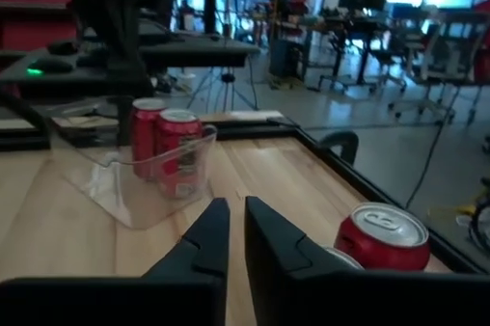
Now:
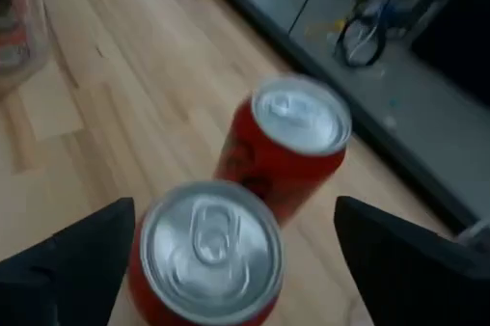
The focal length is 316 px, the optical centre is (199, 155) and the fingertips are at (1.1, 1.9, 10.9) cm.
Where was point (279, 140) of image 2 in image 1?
[371, 234]
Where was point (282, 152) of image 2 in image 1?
[374, 243]
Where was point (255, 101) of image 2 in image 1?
[353, 214]
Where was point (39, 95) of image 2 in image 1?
[196, 215]
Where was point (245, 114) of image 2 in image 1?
[347, 221]
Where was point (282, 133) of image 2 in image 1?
[374, 231]
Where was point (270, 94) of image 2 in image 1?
[364, 211]
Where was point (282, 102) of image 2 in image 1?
[373, 216]
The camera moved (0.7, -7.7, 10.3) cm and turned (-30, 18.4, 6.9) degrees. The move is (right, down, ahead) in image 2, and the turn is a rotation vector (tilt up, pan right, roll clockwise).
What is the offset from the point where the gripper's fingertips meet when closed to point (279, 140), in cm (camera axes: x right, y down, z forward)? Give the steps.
In image 1: (371, 234)
Lens distortion: small
With the camera's turn undone = (371, 234) rotated by (30, -18.4, -6.9) degrees = (254, 50)
Disparity in y = 50 − 140 = -90 px
Pixels from centre = 50 − 155 = -105 px
Depth = (focal length × move down − pixels from centre × move ahead) / disparity = (316 × (-7.7) − (-105) × 10.3) / (-90) = (-2433.2 − (-1081.5)) / (-90) = -1351.7 / (-90) = 15.0 cm
Right of the camera = (x − centre x) × depth / focal length = (279 − 199) × 15.0 / 316 = 3.8 cm
Down from the camera = (y − centre y) × depth / focal length = (140 − 155) × 15.0 / 316 = -0.7 cm
From the fingertips = (right, down, depth) − fingertips = (3.8, -0.7, 15.0) − (1.1, 1.9, 10.9) = (2.7, -2.6, 4.1) cm
Is that point where the fingertips would close? no
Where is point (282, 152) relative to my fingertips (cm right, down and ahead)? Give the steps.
In image 1: (374, 243)
Lens distortion: small
With the camera's turn undone = (374, 243) rotated by (30, -18.4, -6.9) degrees = (256, 58)
Disparity in y = 58 − 152 = -94 px
Pixels from centre = 58 − 155 = -97 px
Depth = (focal length × move down − pixels from centre × move ahead) / disparity = (316 × (-7.7) − (-97) × 10.3) / (-94) = (-2433.2 − (-999.1)) / (-94) = -1434.1 / (-94) = 15.3 cm
Right of the camera = (x − centre x) × depth / focal length = (282 − 199) × 15.3 / 316 = 4.0 cm
Down from the camera = (y − centre y) × depth / focal length = (152 − 155) × 15.3 / 316 = -0.1 cm
From the fingertips = (right, down, depth) − fingertips = (4.0, -0.1, 15.3) − (1.1, 1.9, 10.9) = (2.9, -2.0, 4.4) cm
Is that point where the fingertips would close? no
